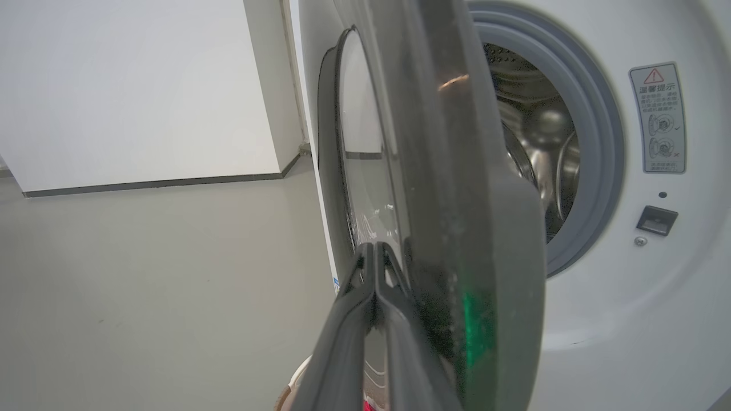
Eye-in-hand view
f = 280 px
<question>Where along the depth axis is the spot at (125, 100), counting from the camera? Reply in plain English.</question>
<answer>It's roughly 1.33 m from the lens.</answer>
<question>Where along the depth axis is the spot at (148, 161), counting from the camera? Reply in plain English.</question>
<answer>It's roughly 1.47 m from the lens.</answer>
<question>Where along the depth axis is the spot at (112, 132), counting from the camera? Reply in plain English.</question>
<answer>It's roughly 1.40 m from the lens.</answer>
